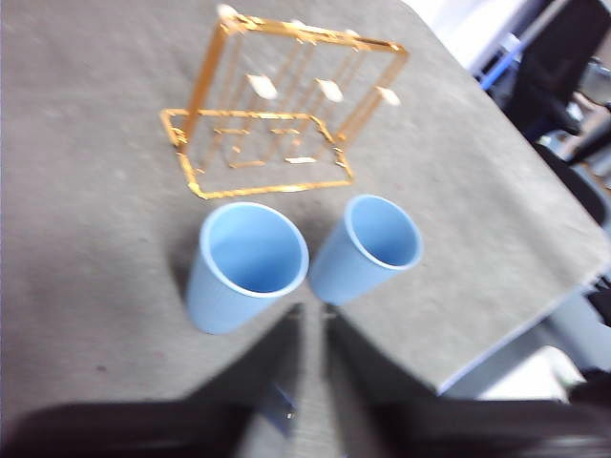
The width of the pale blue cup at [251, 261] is 0.106m.
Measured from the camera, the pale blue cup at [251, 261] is 0.391m away.
